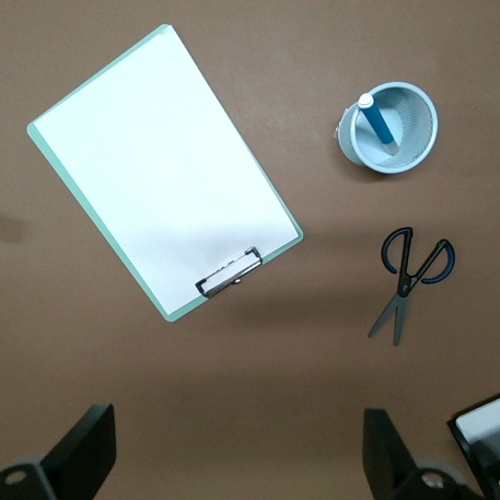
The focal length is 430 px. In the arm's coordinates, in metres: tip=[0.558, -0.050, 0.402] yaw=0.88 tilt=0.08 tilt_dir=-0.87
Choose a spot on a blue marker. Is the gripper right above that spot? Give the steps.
Blue marker: pixel (367, 103)
Spot straight below the gripper: (263, 250)
Gap right in the image ≈ 0.104 m
Gap up in the image ≈ 0.163 m
Image right, in the arm's axes = (cos(yaw), sin(yaw)) = (cos(0.88), sin(0.88)) = (0.637, 0.771)
Image up, in the arm's axes = (-sin(yaw), cos(yaw)) = (-0.771, 0.637)
Move = gap right · image right + gap up · image up = 0.104 · (0.637, 0.771) + 0.163 · (-0.771, 0.637) = (-0.059, 0.184) m
Goal = tip + move = (0.558, -0.050) + (-0.059, 0.184) = (0.499, 0.134) m
Length of the move = √((-0.059)² + 0.184²) = 0.193 m
Lined up (within 0.02 m)? 0.193 ≥ 0.02, so no
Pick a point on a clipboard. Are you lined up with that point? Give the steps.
Clipboard: pixel (142, 142)
Spot straight below the gripper: (263, 250)
Gap right in the image ≈ -0.149 m
Gap up in the image ≈ 0.139 m
Image right, in the arm's axes = (cos(yaw), sin(yaw)) = (cos(0.88), sin(0.88)) = (0.637, 0.771)
Image up, in the arm's axes = (-sin(yaw), cos(yaw)) = (-0.771, 0.637)
Move = gap right · image right + gap up · image up = -0.149 · (0.637, 0.771) + 0.139 · (-0.771, 0.637) = (-0.202, -0.026) m
Goal = tip + move = (0.558, -0.050) + (-0.202, -0.026) = (0.356, -0.076) m
Length of the move = √((-0.202)² + (-0.026)²) = 0.204 m
Lined up (within 0.02 m)? 0.204 ≥ 0.02, so no
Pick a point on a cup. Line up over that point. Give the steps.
Cup: pixel (407, 109)
Spot straight below the gripper: (263, 250)
Gap right in the image ≈ 0.166 m
Gap up in the image ≈ 0.167 m
Image right, in the arm's axes = (cos(yaw), sin(yaw)) = (cos(0.88), sin(0.88)) = (0.637, 0.771)
Image up, in the arm's axes = (-sin(yaw), cos(yaw)) = (-0.771, 0.637)
Move = gap right · image right + gap up · image up = 0.166 · (0.637, 0.771) + 0.167 · (-0.771, 0.637) = (-0.023, 0.234) m
Goal = tip + move = (0.558, -0.050) + (-0.023, 0.234) = (0.535, 0.184) m
Length of the move = √((-0.023)² + 0.234²) = 0.235 m
Already lined up (within 0.02 m)? 0.235 ≥ 0.02, so no
